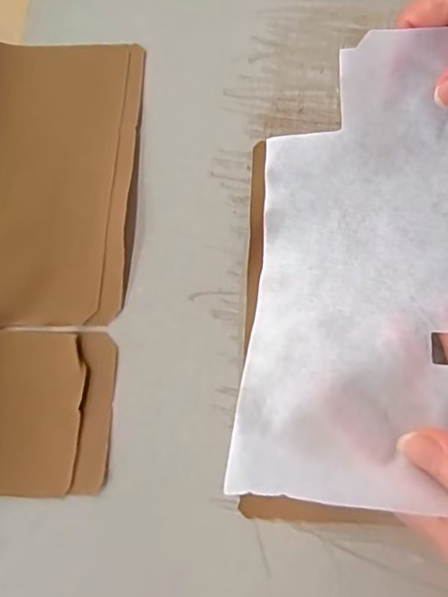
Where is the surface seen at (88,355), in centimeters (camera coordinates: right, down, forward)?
(-6.8, 2.5, 29.7)

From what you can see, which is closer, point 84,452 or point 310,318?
point 310,318

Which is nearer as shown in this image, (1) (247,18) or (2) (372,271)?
(2) (372,271)

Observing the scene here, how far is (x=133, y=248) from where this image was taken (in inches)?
11.70

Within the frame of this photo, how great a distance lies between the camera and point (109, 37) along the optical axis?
0.308 meters

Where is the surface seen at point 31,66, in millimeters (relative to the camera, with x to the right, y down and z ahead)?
(-119, -143, 314)

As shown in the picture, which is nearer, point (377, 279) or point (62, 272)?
point (377, 279)

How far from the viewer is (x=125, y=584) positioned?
0.286 m

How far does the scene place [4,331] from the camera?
0.302 m

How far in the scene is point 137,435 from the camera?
0.956ft

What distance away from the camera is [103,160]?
30.4cm

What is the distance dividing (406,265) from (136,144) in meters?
0.168

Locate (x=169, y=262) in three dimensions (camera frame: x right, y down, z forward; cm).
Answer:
(-2.9, -2.2, 29.4)

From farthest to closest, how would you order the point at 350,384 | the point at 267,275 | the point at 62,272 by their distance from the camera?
the point at 62,272
the point at 267,275
the point at 350,384

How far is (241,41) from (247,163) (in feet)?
0.261

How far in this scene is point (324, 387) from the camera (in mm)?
234

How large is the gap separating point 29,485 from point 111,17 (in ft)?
0.853

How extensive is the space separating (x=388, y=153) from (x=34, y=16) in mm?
241

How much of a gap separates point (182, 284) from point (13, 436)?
0.346ft

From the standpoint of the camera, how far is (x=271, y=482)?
0.708ft

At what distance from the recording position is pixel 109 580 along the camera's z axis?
0.943 feet

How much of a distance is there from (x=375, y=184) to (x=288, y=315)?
0.270ft

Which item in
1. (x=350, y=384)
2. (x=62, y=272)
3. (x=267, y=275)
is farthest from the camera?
(x=62, y=272)
